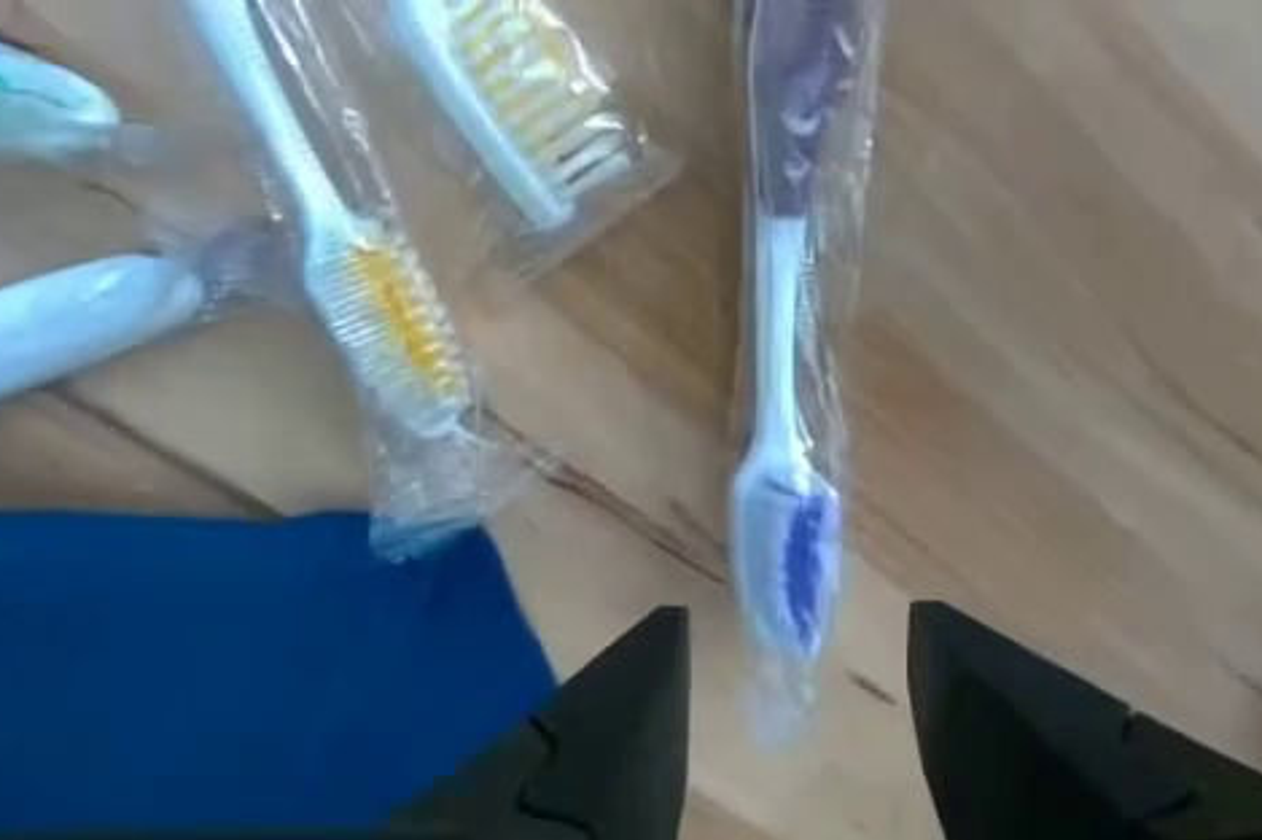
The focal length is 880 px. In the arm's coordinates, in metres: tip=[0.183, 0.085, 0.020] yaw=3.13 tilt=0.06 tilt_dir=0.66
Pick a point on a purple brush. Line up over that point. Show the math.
Purple brush: pixel (792, 405)
Spot straight below the gripper: (811, 560)
Gap right in the picture: about -0.003 m
Gap up in the picture: about 0.022 m
Picture right, in the arm's axes = (cos(yaw), sin(yaw)) = (cos(3.13), sin(3.13)) = (-1.000, 0.012)
Picture up, in the arm's axes = (-sin(yaw), cos(yaw)) = (-0.012, -1.000)
Move = gap right * picture right + gap up * picture up = -0.003 * (-1.000, 0.012) + 0.022 * (-0.012, -1.000) = (0.003, -0.022) m
Target = tip + move = (0.183, 0.085) + (0.003, -0.022) = (0.186, 0.063) m
Distance to move = sqrt(0.003^2 + (-0.022)^2) = 0.022 m
Lined up to begin with (within 0.02 m)? 0.022 >= 0.02, so no
